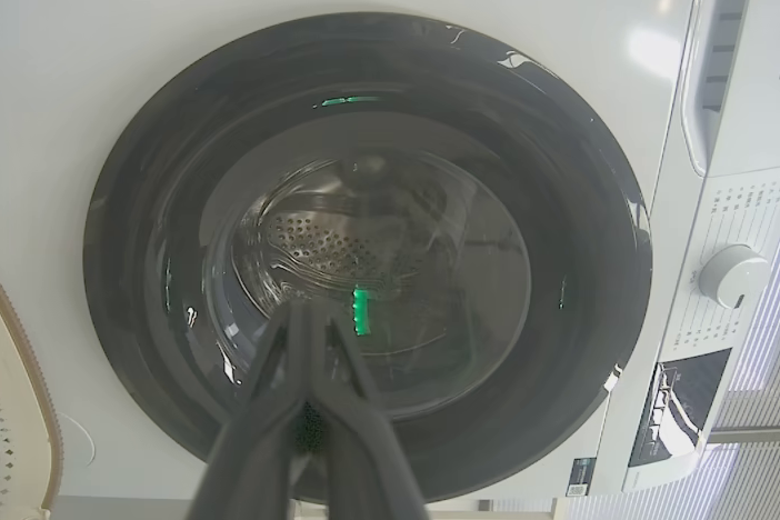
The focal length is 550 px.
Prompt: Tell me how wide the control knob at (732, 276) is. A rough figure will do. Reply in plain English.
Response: Best guess: 5cm.

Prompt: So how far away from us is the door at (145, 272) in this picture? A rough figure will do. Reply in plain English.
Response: Estimated at 48cm.

